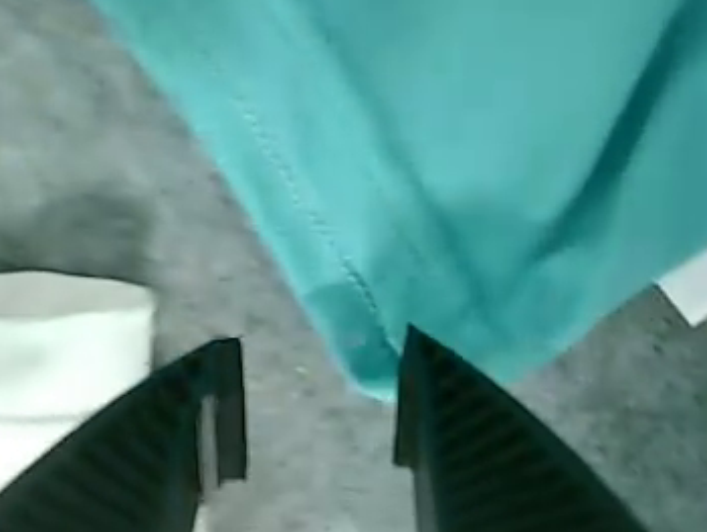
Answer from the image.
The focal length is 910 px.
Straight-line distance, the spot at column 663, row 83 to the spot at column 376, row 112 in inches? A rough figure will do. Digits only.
2
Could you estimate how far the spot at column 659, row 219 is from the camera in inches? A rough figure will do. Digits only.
7
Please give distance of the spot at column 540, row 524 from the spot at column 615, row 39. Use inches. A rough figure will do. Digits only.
4
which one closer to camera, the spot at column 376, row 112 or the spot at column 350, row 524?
spot at column 376, row 112
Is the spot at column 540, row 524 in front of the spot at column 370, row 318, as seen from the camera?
yes
